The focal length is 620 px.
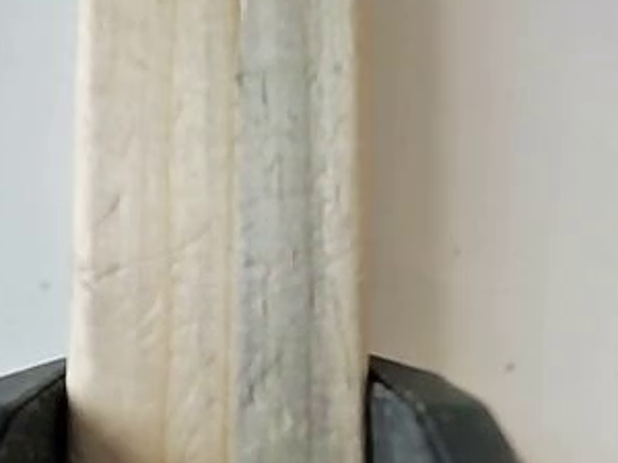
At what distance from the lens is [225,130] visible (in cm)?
9.1

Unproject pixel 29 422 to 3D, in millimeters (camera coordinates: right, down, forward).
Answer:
(-33, 22, 68)

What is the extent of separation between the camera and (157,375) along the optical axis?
0.080 meters

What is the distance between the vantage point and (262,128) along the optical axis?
0.298 ft

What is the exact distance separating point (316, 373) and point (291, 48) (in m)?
0.046

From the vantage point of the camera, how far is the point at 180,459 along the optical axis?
3.03 inches

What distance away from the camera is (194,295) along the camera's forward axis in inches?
3.28

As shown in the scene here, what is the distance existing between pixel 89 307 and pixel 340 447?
0.127 feet

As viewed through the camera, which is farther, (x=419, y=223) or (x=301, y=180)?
(x=419, y=223)

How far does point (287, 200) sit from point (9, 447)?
0.157ft

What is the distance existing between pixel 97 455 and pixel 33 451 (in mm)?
10

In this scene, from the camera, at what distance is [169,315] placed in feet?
0.271

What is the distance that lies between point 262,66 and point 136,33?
0.063 feet

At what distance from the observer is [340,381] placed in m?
0.081

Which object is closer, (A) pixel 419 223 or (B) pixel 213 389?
(B) pixel 213 389

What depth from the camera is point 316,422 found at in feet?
0.259

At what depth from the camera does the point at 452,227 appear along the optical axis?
0.115 meters

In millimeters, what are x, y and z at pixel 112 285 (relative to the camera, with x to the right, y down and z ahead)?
(-27, 7, 84)

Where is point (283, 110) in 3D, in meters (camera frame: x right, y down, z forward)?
(-0.004, -0.017, 0.092)
